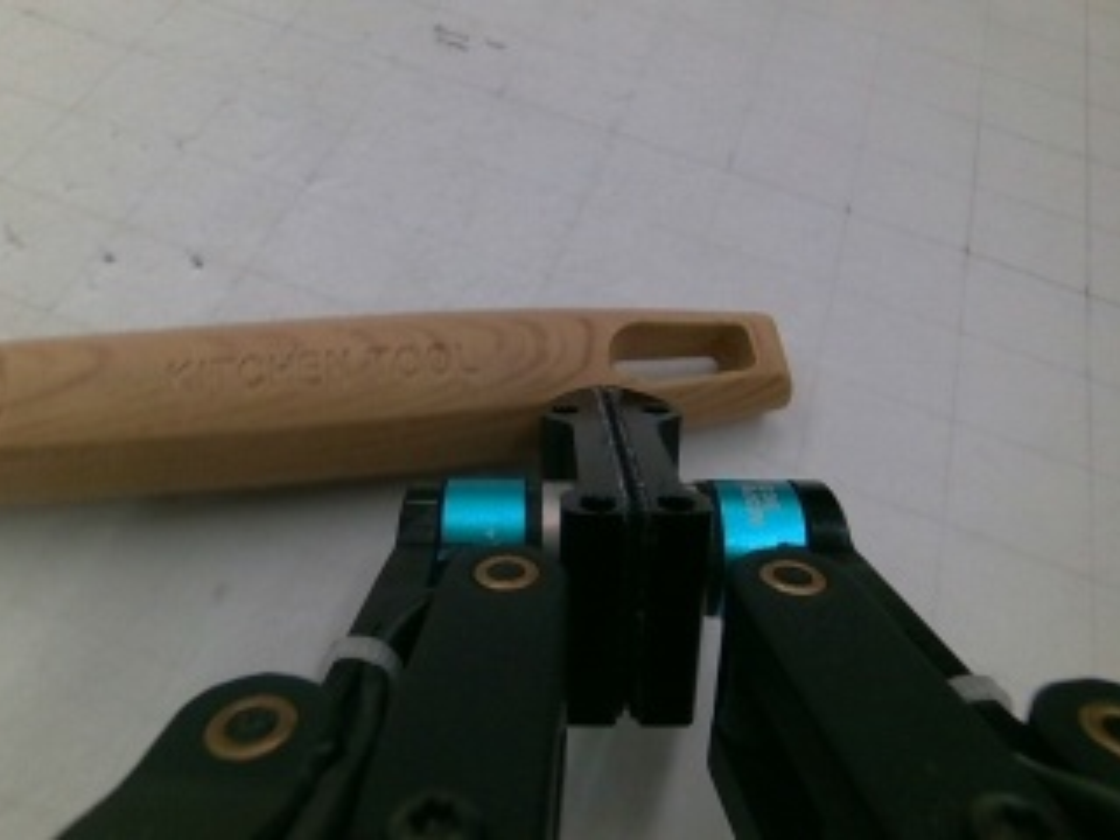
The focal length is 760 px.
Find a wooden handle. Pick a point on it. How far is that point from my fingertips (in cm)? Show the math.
Where the fingertips would meet: at (597, 470), depth ≈ 11.4 cm
Wooden handle: at (393, 393), depth ≈ 10.0 cm
Forward = object depth - fingertip depth = 10.0 - 11.4 = -1.4 cm
Right of the fingertips ≈ -2.8 cm
Down from the fingertips ≈ -1.1 cm
Total distance = sqrt(forward^2 + right^2 + down^2) = sqrt((-1.4)^2 + (-2.8)^2 + (-1.1)^2) = 3.3 cm
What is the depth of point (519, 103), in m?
0.154
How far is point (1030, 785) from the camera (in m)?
0.047
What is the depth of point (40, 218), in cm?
12.8
